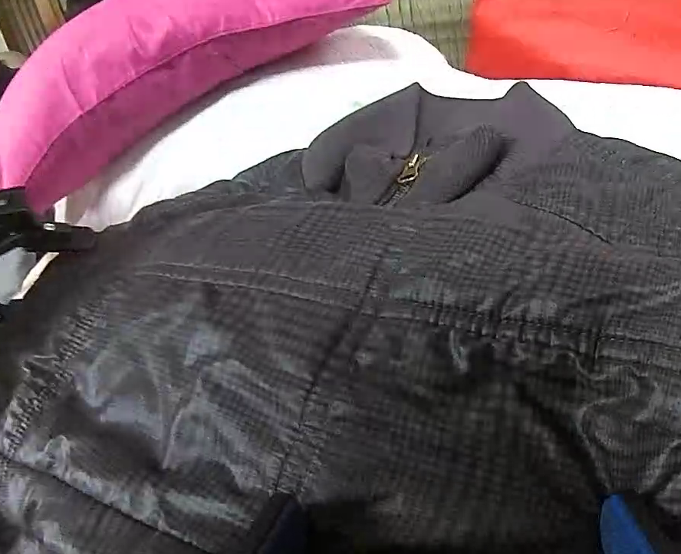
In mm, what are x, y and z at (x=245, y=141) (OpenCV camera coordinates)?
(-76, -105, 350)

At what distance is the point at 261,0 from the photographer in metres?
0.30

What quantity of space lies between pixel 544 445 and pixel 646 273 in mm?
54

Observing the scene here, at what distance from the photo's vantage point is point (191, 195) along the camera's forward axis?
335 millimetres

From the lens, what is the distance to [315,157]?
299 millimetres

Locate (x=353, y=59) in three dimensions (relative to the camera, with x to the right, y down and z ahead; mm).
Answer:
(2, -184, 369)

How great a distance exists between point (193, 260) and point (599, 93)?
0.986 feet

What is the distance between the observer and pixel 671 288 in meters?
0.10

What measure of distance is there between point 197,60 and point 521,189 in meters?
0.26

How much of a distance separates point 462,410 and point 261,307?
7.1cm

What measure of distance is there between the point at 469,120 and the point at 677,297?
0.21m

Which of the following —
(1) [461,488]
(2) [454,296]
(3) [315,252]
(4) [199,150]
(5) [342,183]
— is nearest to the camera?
(1) [461,488]

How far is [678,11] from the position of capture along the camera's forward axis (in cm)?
31.7

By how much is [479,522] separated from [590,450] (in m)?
0.03

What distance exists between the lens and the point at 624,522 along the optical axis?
7.0 cm

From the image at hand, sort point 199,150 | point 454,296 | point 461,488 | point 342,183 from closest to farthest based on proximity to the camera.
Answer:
point 461,488 → point 454,296 → point 342,183 → point 199,150

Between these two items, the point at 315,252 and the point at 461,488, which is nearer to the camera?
the point at 461,488

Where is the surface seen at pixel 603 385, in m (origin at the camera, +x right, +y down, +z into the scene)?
(0.059, 0.023, 0.093)

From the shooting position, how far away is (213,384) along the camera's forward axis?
0.442ft

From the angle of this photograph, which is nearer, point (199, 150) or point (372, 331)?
point (372, 331)

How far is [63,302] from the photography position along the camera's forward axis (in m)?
0.23

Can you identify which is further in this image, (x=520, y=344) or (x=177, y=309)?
(x=177, y=309)

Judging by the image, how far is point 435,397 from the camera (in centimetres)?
10.8
